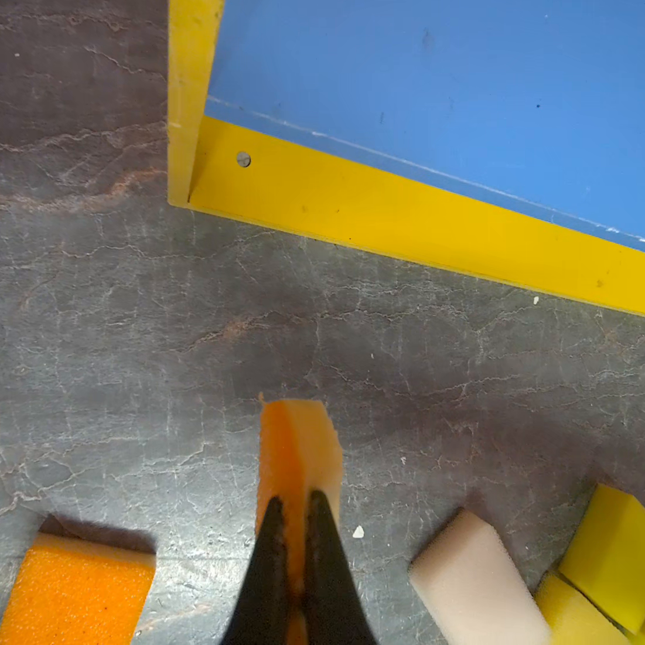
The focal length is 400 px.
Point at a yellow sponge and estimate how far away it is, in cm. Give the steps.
Location: (614, 563)
Endpoints: (596, 604), (642, 506)
Span in pixels = √((642 − 596)² + (604 − 506)²) = 108 px
True span ≈ 8.6 cm
Depth = focal length × true span / span in pixels = 400 × 8.6 / 108 = 31.9 cm
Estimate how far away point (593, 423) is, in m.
0.370
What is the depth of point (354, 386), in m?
0.297
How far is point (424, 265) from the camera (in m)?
0.320
